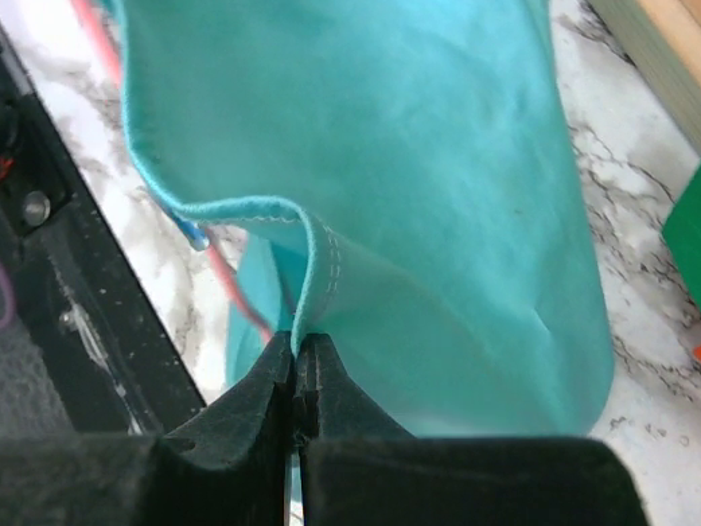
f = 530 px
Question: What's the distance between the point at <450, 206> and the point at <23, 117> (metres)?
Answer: Best guess: 0.394 m.

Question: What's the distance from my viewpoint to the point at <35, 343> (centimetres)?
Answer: The camera is 46.0 cm from the point at <35, 343>.

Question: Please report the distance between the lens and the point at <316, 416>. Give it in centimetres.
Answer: Estimated at 8.6 cm.

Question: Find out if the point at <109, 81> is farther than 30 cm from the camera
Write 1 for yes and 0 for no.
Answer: 1

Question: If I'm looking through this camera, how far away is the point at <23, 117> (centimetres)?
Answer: Somewhere near 46.2 cm.

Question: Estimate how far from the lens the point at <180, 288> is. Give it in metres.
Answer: It's 0.417 m away.

